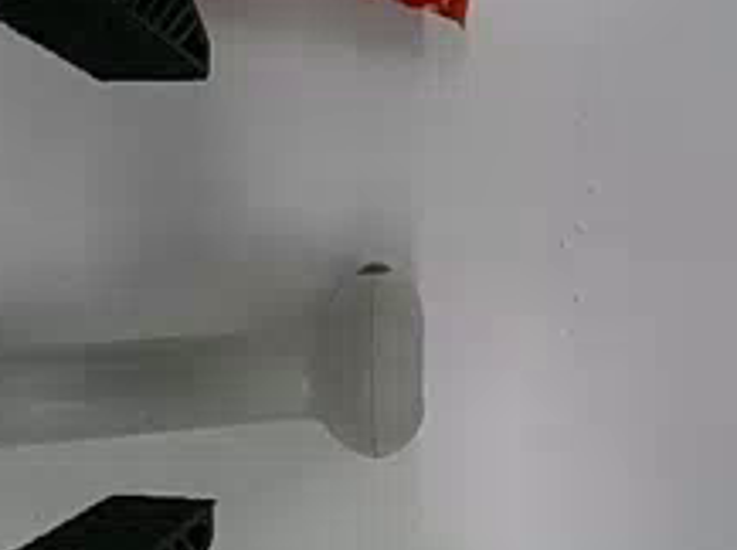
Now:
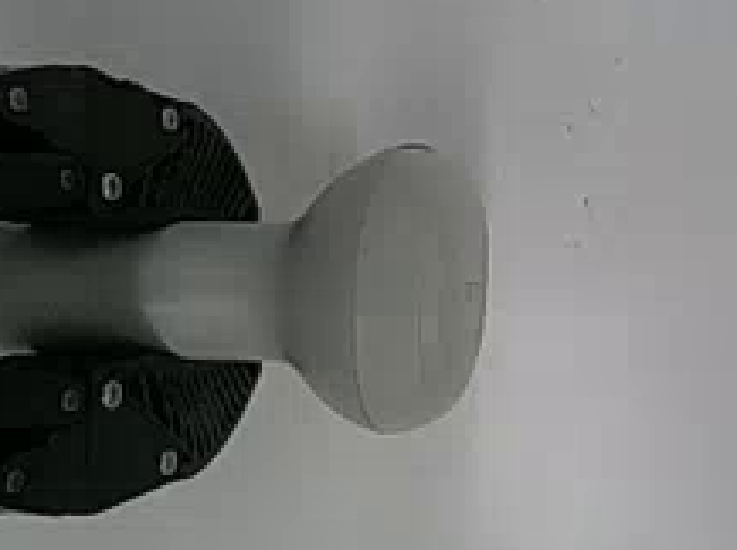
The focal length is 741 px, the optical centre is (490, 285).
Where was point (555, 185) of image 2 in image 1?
[552, 288]
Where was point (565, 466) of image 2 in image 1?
[571, 500]
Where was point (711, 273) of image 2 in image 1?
[668, 339]
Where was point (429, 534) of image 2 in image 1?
out of view
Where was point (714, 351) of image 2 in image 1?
[675, 399]
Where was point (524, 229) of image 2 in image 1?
[533, 323]
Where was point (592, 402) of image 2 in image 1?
[588, 448]
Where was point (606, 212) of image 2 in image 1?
[589, 303]
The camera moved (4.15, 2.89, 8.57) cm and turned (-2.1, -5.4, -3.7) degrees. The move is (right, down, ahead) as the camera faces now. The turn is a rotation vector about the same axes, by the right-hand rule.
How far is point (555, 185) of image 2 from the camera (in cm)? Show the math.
Same point in image 1: (552, 288)
Lens distortion: small
Corrected for the turn = (552, 288) rotated by (2.1, 5.4, 3.7) degrees = (624, 267)
Disparity in y = 267 - 185 = 82 px
Pixels from centre = 267 - 285 = -18 px
Depth = (focal length * move down - pixels from centre * move ahead) / disparity = (741 * 2.89 - (-18) * 8.57) / 82 = (2141.49 - (-154.26)) / 82 = 2295.75 / 82 = 28.0 cm
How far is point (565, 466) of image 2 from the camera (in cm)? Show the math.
Same point in image 1: (571, 500)
Lens distortion: small
Corrected for the turn = (571, 500) rotated by (2.1, 5.4, 3.7) degrees = (628, 481)
Disparity in x = 628 - 565 = 63 px
Pixels from centre = 628 - 490 = 138 px
Depth = (focal length * move right - pixels from centre * move ahead) / disparity = (741 * 4.15 - 138 * 8.57) / 63 = (3075.15 - 1182.66) / 63 = 1892.49 / 63 = 30.0 cm
